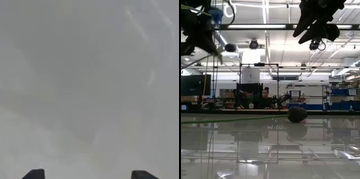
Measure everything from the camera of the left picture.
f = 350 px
From the camera, how far is the point at column 111, row 68? 37.5 cm
I want the one farther from the camera, the point at column 92, row 126 or the point at column 8, row 11. The point at column 8, row 11
The point at column 53, row 141 and the point at column 111, row 68: distance? 9.8 cm
